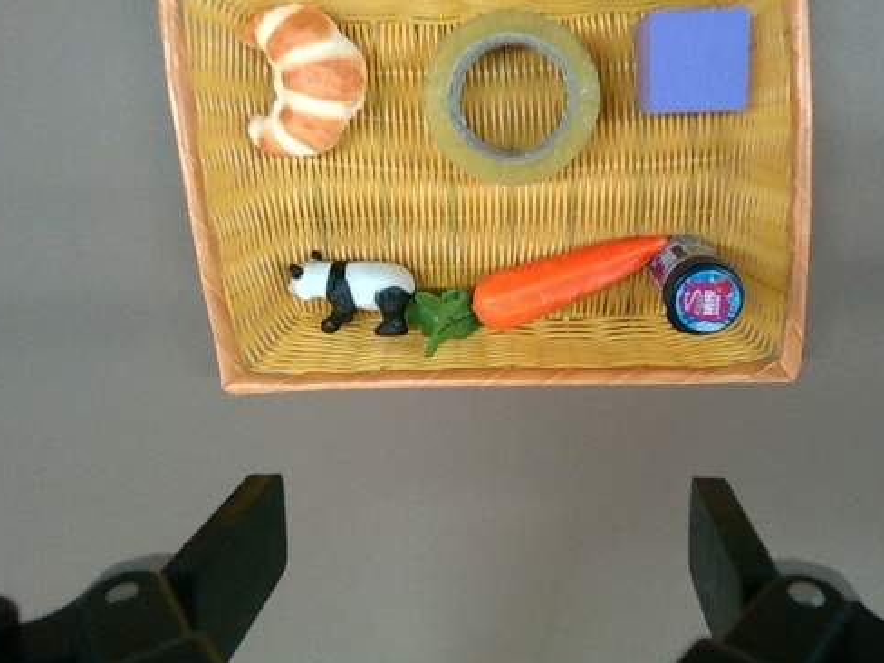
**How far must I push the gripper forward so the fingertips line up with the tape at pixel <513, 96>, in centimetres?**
34.5 centimetres

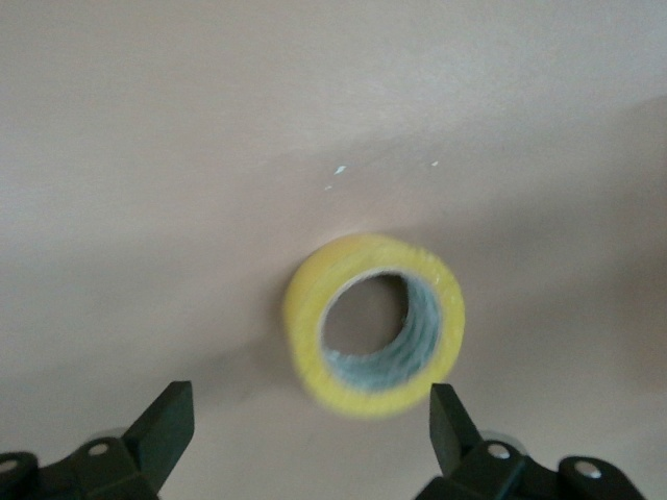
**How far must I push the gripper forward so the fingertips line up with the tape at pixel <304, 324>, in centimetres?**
6.1 centimetres

